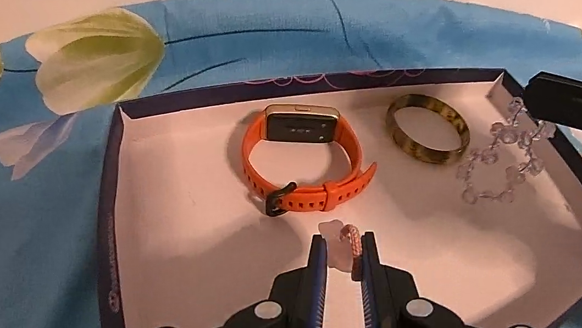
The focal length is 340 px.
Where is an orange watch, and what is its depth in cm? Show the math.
Location: (284, 124)
Edge pixels: (272, 104), (333, 209)
Apparent size = sqrt((333 - 272)^2 + (209 - 104)^2) = 121 px
Physical size: about 6.8 cm
Depth = focal length * physical size / apparent size = 340 * 6.8 / 121 = 19.1 cm
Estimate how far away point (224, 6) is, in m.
0.236
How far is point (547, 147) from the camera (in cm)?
23.5
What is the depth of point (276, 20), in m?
0.253
